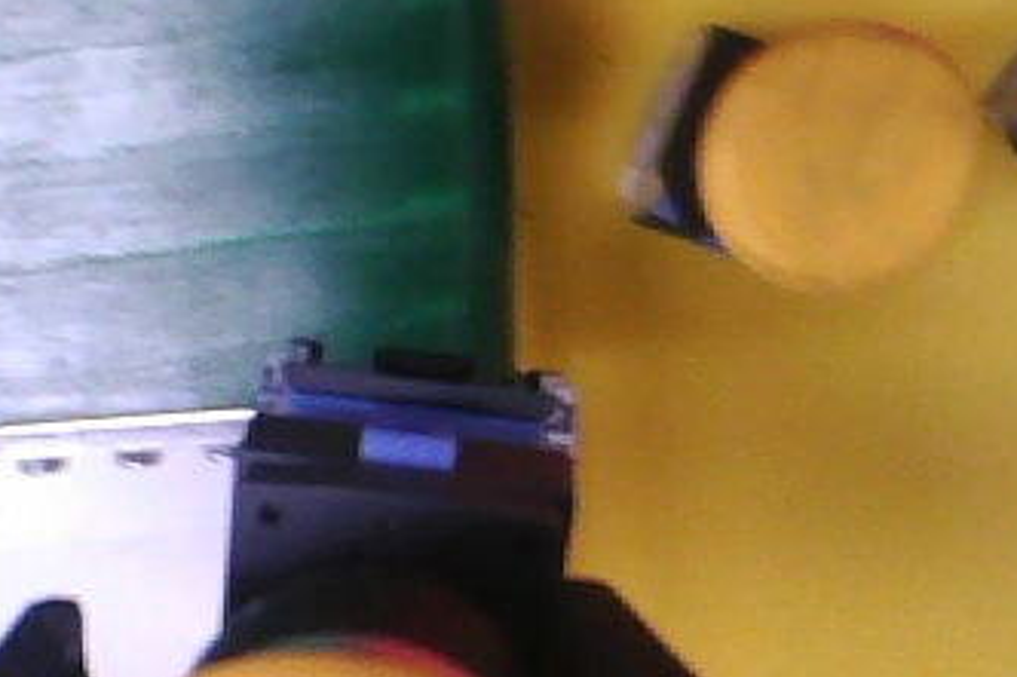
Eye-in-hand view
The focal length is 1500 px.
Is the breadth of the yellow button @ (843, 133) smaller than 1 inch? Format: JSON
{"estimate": false}
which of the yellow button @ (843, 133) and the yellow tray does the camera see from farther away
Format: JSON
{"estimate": "yellow tray"}
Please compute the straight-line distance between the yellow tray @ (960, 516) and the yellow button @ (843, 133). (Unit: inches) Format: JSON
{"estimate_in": 4.7}
